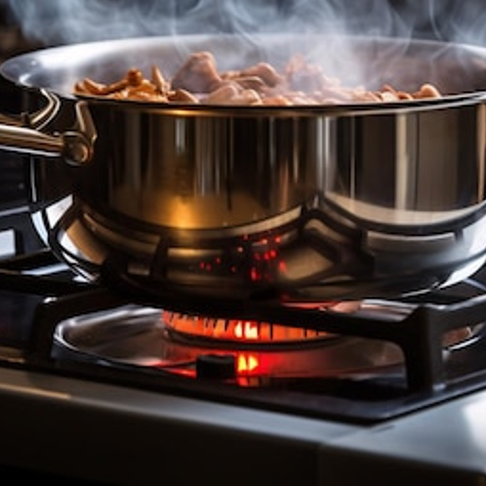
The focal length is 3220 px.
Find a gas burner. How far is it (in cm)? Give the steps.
Location: (243, 345)
Edges: (56, 338), (471, 342)
Size in the image = sqrt((471 - 56)^2 + (342 - 338)^2) = 415 px
True size ≈ 18.2 cm
Depth = focal length * true size / size in the image = 3220 * 18.2 / 415 = 141.2 cm
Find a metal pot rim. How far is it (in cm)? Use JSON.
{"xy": [191, 42], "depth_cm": 153.6}
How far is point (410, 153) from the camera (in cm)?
134.6
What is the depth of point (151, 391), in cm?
132.5
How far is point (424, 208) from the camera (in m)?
1.353
